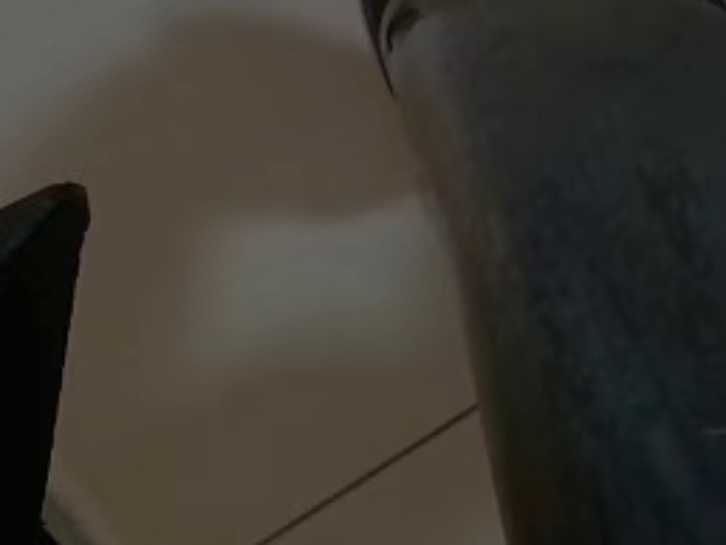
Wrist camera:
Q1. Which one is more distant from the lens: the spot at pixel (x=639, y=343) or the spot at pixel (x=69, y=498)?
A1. the spot at pixel (x=69, y=498)

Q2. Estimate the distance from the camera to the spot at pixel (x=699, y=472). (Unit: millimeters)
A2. around 107 millimetres

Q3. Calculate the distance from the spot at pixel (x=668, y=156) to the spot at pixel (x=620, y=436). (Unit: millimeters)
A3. around 46 millimetres

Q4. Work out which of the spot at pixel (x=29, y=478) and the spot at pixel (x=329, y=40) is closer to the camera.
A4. the spot at pixel (x=29, y=478)

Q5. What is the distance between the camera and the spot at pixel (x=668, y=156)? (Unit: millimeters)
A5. around 144 millimetres

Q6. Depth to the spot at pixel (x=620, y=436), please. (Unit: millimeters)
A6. around 113 millimetres

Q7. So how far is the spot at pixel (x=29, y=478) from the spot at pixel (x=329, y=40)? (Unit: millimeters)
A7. around 479 millimetres

